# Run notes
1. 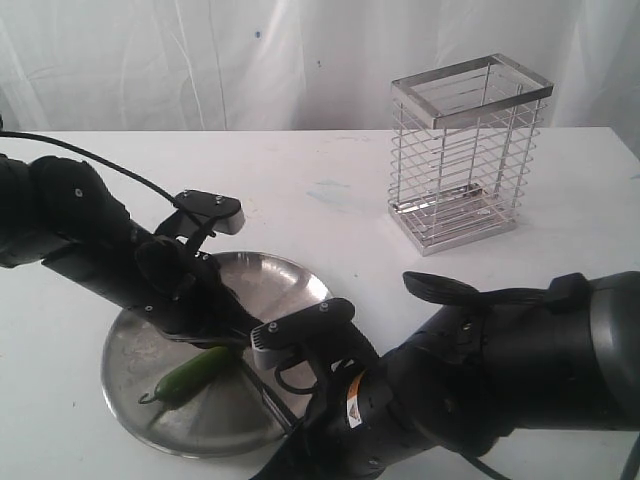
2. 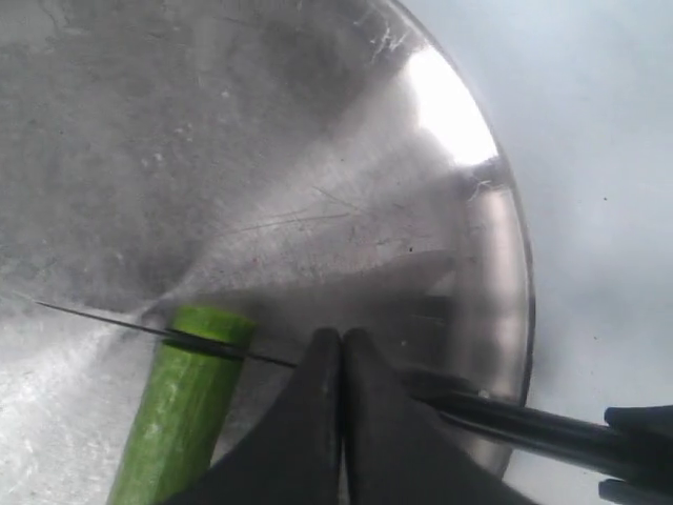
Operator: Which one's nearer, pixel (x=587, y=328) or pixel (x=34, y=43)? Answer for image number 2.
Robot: Pixel (x=34, y=43) is closest.
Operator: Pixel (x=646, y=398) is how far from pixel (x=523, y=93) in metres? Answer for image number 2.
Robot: ~0.138 meters
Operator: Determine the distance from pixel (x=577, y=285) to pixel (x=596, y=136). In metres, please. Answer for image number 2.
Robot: The distance is about 0.066 meters.
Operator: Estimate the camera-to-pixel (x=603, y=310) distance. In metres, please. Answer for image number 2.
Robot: The camera is 0.217 meters from pixel (x=603, y=310).
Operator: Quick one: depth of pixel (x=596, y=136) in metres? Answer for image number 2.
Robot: It's 0.229 meters away.
